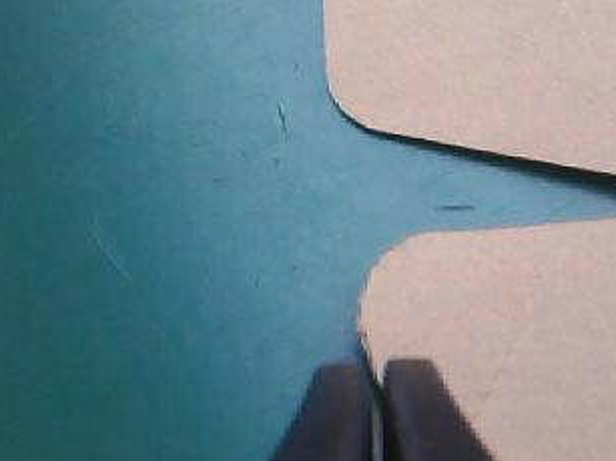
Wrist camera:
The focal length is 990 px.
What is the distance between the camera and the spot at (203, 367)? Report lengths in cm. 24.2 cm
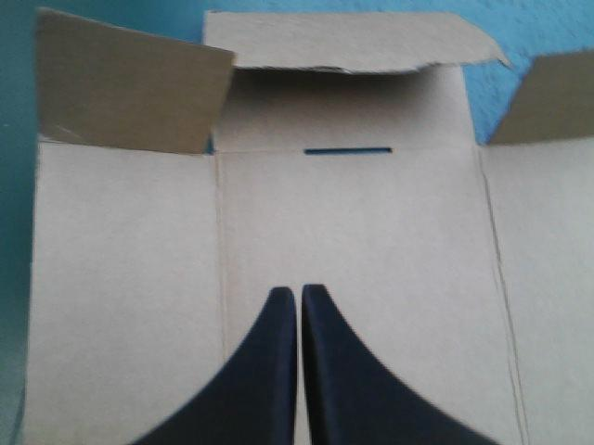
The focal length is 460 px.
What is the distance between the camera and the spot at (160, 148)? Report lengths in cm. 30.1 cm
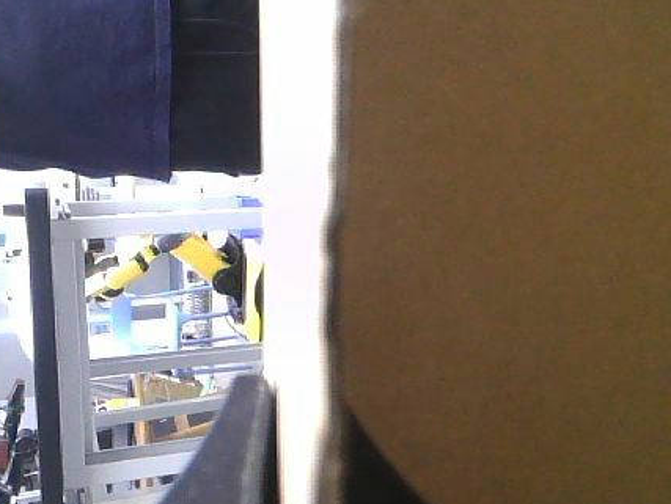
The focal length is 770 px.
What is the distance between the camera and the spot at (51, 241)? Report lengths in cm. 165.2 cm
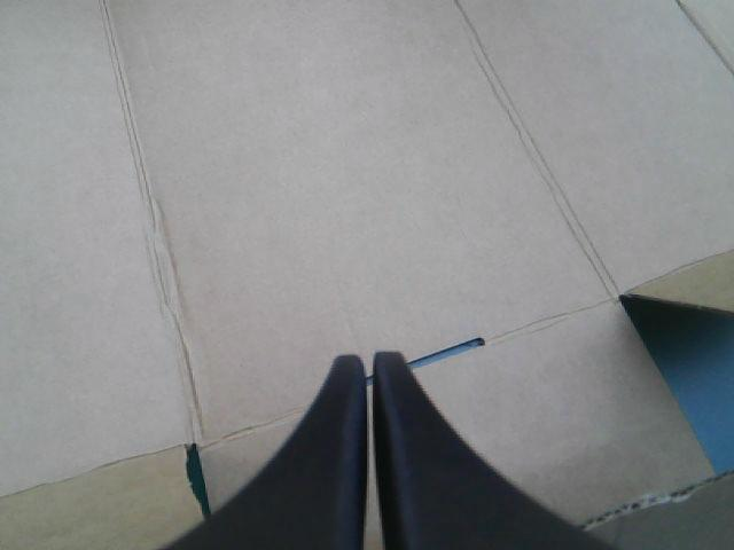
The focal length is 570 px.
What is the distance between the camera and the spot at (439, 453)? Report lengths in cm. 7.9 cm
